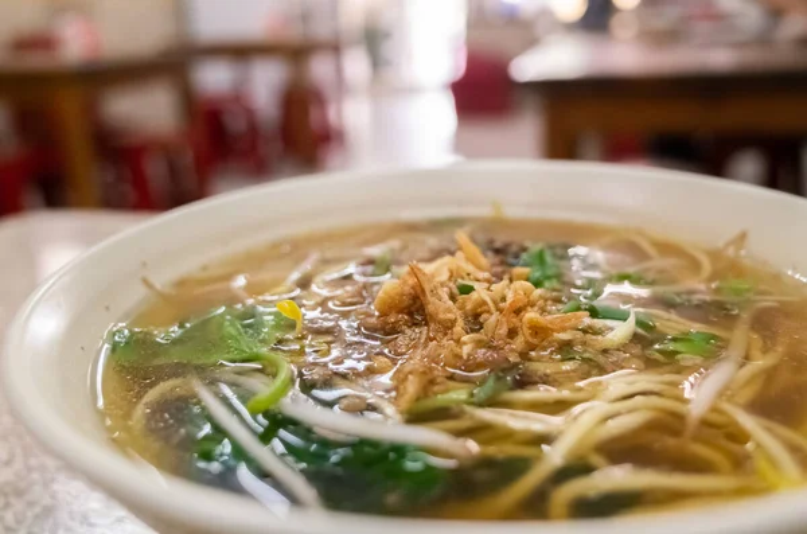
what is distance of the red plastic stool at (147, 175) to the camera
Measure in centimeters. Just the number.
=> 375.4
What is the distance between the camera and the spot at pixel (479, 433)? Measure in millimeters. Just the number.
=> 1332
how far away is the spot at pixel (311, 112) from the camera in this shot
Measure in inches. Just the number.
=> 185.4
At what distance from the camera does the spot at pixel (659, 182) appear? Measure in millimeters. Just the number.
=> 1604
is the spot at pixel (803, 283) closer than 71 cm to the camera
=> Nope.
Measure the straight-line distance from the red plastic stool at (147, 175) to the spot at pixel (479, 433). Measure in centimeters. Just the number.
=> 263.9
